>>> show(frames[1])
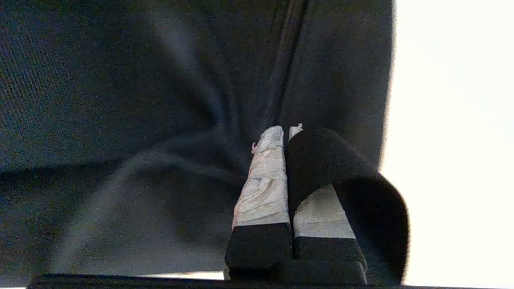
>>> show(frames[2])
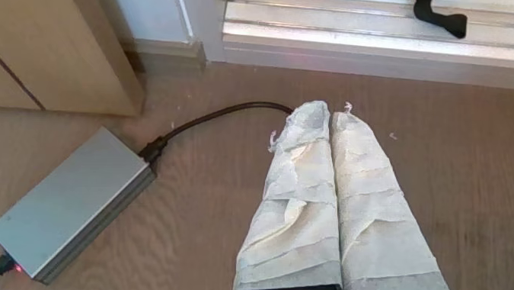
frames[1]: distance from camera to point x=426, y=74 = 28.9 centimetres.
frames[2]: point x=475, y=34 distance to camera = 78.8 centimetres.
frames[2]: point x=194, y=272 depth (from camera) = 72.3 centimetres.
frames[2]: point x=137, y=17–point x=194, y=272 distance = 39.4 centimetres.
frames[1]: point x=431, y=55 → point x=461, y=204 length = 17.6 centimetres.
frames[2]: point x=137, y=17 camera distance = 76.0 centimetres.
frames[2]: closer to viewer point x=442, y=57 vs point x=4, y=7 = Point x=4, y=7.
